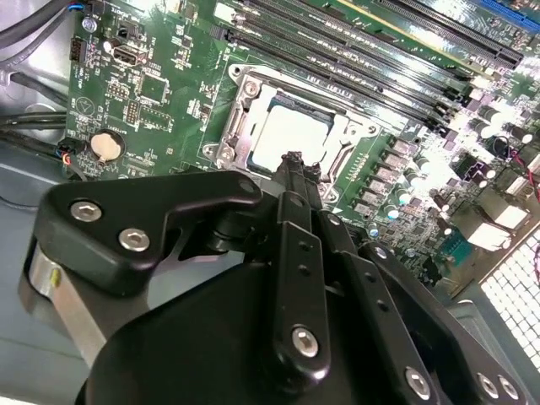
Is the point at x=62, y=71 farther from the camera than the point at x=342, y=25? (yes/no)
Yes.
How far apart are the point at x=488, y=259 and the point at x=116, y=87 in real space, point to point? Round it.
28 centimeters.
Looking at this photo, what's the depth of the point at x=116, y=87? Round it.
21 centimeters.
